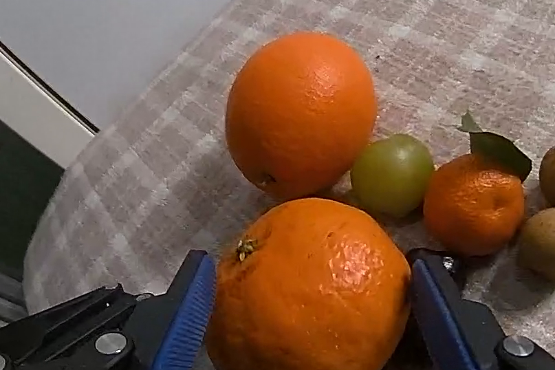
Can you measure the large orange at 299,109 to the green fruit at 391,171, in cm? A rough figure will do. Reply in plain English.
A straight line from the large orange at 299,109 to the green fruit at 391,171 would be 4 centimeters long.

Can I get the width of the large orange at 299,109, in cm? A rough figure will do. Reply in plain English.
Measured across, the large orange at 299,109 comes to 6 centimeters.

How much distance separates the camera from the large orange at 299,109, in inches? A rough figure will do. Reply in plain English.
The large orange at 299,109 appears at a camera distance of 6 inches.

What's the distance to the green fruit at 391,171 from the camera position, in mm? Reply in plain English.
The distance between the lens and the green fruit at 391,171 is 161 millimeters.

